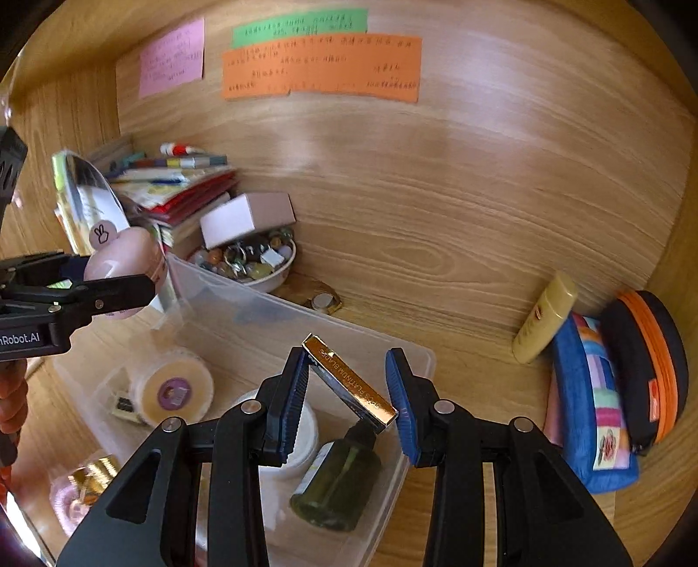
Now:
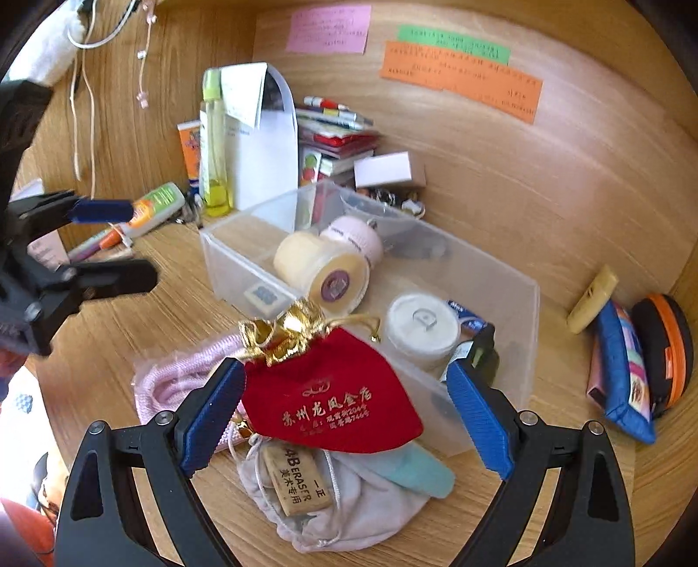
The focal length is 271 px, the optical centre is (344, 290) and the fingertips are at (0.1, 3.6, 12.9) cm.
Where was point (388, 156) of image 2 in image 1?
[231, 204]
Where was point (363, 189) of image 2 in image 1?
[214, 251]
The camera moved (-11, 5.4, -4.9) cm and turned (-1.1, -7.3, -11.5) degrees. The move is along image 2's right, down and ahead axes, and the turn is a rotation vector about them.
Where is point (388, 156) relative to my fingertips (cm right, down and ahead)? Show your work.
Same point in image 1: (231, 204)
Lens distortion: too large to triangulate
Depth ≈ 28.1 cm
Right of the camera ≈ 5.0 cm
Down from the camera ≈ -15.4 cm
From the fingertips = (right, down, depth) - fingertips = (5.0, -15.4, 28.1) - (0.1, 3.6, 12.9) = (4.9, -19.0, 15.2) cm
Between the fingers? no
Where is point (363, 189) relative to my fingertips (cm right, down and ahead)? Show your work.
Same point in image 1: (214, 251)
Lens distortion: too large to triangulate
Depth ≈ 31.3 cm
Right of the camera ≈ 2.3 cm
Down from the camera ≈ -12.3 cm
From the fingertips = (right, down, depth) - fingertips = (2.3, -12.3, 31.3) - (0.1, 3.6, 12.9) = (2.2, -15.9, 18.4) cm
Between the fingers? no
